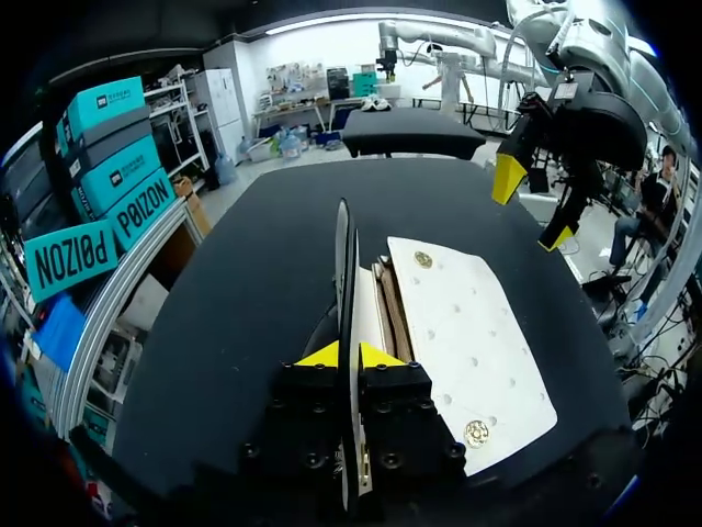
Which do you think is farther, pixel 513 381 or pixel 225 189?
pixel 225 189

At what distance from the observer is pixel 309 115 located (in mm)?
3802

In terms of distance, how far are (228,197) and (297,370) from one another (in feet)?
10.23

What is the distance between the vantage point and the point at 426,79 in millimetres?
3301

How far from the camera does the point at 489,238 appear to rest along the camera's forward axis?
0.34m

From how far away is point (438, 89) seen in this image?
3407 millimetres

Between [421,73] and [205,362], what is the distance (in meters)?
5.05

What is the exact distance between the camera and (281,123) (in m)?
3.89

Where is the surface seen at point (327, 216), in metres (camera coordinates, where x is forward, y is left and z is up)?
(0.438, 0.044, 0.086)

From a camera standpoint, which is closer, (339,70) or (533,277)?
(533,277)

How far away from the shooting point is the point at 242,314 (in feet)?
0.94

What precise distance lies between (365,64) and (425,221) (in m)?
4.66

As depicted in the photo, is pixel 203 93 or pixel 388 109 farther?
pixel 203 93

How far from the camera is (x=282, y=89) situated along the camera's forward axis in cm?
359.9

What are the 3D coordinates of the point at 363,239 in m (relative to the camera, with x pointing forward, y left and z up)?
(0.375, -0.021, 0.035)

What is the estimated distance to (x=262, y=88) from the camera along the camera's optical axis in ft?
11.61

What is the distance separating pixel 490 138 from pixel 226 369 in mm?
5181
